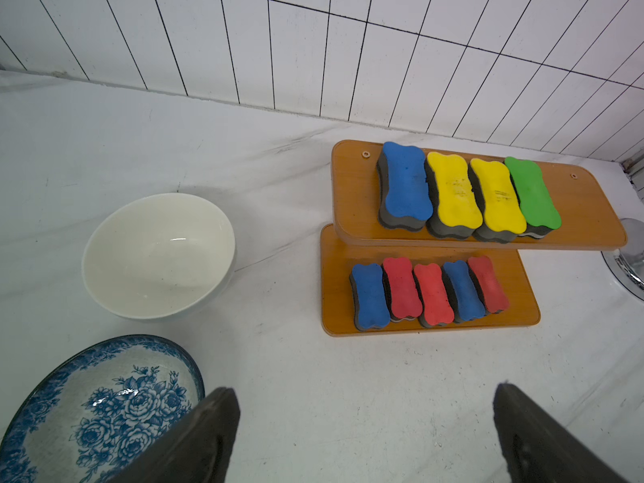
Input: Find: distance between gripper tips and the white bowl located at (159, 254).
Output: Distance is 29.3 cm.
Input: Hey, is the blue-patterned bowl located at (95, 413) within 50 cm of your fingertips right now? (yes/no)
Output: Yes.
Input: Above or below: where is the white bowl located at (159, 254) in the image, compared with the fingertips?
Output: The white bowl located at (159, 254) appears above the fingertips in the image.
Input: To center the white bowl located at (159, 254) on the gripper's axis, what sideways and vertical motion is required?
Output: Move the gripper 21.4 cm left and 5.4 cm down.
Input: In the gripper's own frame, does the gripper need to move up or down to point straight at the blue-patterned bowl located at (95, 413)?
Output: You'd move down.
